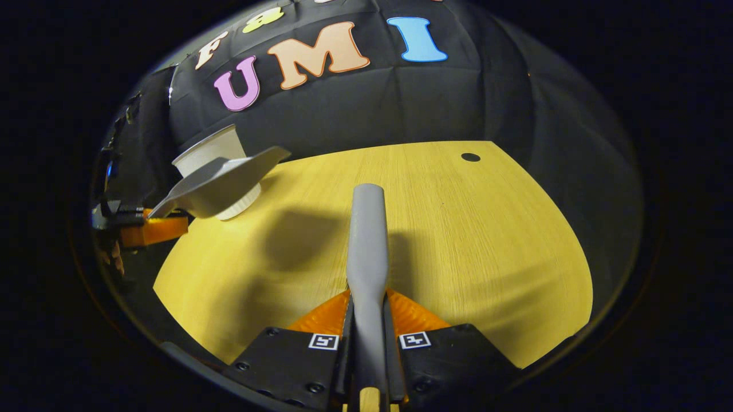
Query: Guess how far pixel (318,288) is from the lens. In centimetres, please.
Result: The range from the camera to pixel (318,288) is 23.4 centimetres.
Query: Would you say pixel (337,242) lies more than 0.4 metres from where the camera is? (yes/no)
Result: No
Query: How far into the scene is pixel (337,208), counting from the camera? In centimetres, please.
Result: The camera sees pixel (337,208) at a depth of 37.1 centimetres.
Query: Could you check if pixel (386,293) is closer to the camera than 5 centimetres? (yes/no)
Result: No
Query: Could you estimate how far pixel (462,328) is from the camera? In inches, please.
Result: The range from the camera to pixel (462,328) is 2.5 inches.
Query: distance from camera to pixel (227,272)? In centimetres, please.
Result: The camera sees pixel (227,272) at a depth of 27.0 centimetres.
